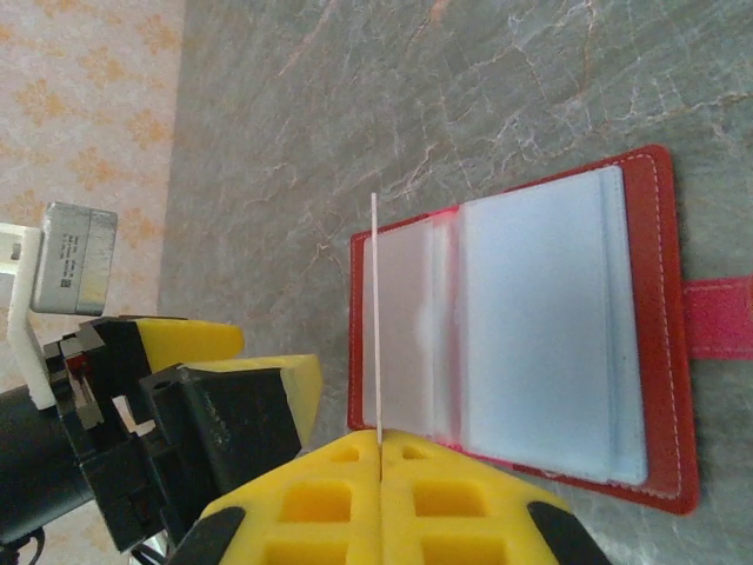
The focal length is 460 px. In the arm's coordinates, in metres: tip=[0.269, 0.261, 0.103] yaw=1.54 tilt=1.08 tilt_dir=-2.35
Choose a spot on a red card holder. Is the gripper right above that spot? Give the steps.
Red card holder: pixel (671, 489)
Spot straight below the gripper: (597, 422)
Offset right in the picture: about 0.018 m
Offset up in the picture: about -0.015 m
Picture right, in the arm's axes = (cos(yaw), sin(yaw)) = (cos(1.54), sin(1.54)) = (0.031, 1.000)
Picture up, in the arm's axes = (-sin(yaw), cos(yaw)) = (-1.000, 0.031)
Move = offset right * picture right + offset up * picture up = 0.018 * (0.031, 1.000) + (-0.015) * (-1.000, 0.031) = (0.016, 0.018) m
Goal = tip + move = (0.269, 0.261) + (0.016, 0.018) = (0.285, 0.279) m
Distance to move = sqrt(0.016^2 + 0.018^2) = 0.024 m
Lined up (within 0.02 m)? 0.024 >= 0.02, so no
